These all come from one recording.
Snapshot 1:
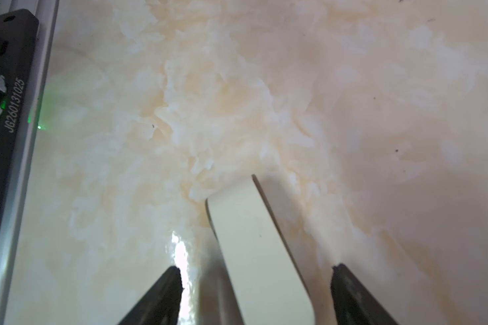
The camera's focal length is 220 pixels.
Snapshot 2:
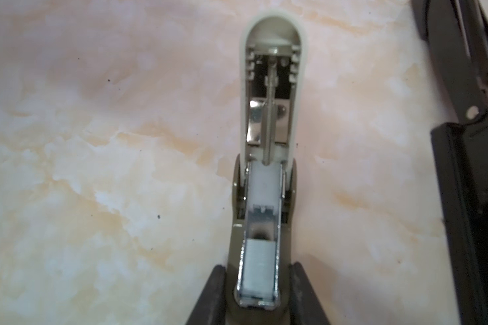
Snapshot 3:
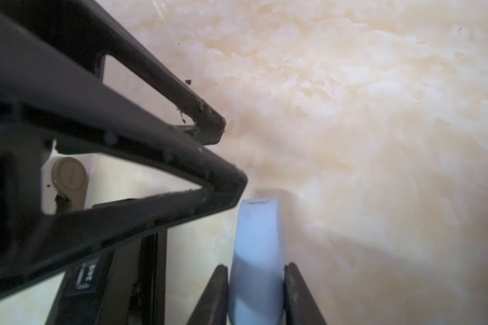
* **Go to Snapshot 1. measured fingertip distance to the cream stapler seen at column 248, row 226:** 3 centimetres
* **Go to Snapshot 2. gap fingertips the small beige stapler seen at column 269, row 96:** 7 centimetres
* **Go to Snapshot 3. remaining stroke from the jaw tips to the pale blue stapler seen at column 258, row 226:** 2 centimetres
